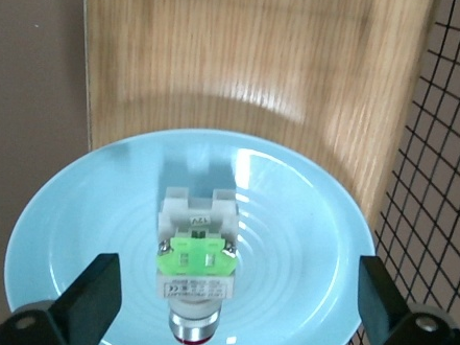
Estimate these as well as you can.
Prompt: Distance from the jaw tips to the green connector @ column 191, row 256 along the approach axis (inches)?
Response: Close to 0.8 inches.

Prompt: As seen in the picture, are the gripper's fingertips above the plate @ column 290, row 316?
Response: Yes.

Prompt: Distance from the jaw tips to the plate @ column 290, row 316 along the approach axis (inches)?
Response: Close to 2.8 inches.

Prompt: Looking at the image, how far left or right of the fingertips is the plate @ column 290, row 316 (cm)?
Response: About 2.5 centimeters to the right, I think.

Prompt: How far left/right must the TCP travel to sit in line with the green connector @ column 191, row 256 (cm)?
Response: Probably 2.3 centimeters to the left.

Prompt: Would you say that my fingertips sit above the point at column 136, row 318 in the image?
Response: Yes.

